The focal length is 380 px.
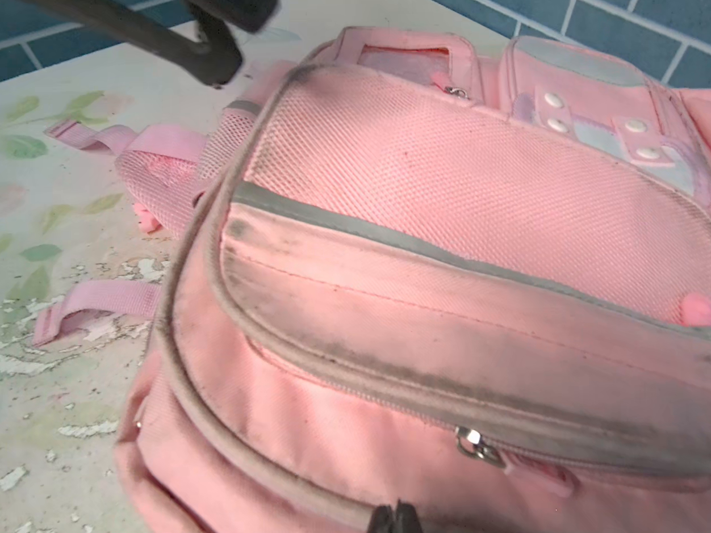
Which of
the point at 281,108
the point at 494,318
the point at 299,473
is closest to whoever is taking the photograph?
the point at 299,473

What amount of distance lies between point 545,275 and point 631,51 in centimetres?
39.6

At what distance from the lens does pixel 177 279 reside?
143 millimetres

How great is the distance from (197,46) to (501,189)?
0.468 feet

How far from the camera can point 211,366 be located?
126 mm

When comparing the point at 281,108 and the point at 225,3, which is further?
the point at 281,108

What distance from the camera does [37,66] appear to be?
1.691 ft

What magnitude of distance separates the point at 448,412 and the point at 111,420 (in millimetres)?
205

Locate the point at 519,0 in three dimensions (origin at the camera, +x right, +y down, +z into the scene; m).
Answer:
(0.202, -0.299, 0.481)

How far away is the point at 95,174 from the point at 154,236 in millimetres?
97

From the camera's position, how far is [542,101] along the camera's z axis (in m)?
0.260

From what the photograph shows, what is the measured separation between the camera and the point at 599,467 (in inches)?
4.27

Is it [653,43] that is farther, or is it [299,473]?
[653,43]

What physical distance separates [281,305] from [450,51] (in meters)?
0.226

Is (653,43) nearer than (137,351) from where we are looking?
No

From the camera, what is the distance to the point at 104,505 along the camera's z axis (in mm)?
196

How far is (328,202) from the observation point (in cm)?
15.3

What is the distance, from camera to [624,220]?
0.573ft

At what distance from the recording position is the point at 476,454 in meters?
0.107

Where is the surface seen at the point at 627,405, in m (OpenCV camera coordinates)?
(0.090, 0.043, 0.116)

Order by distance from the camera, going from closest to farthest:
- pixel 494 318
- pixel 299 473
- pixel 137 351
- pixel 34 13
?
pixel 299 473 < pixel 494 318 < pixel 137 351 < pixel 34 13

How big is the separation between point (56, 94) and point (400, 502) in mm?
510

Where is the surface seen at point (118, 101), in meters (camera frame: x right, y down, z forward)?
(-0.233, -0.151, 0.423)
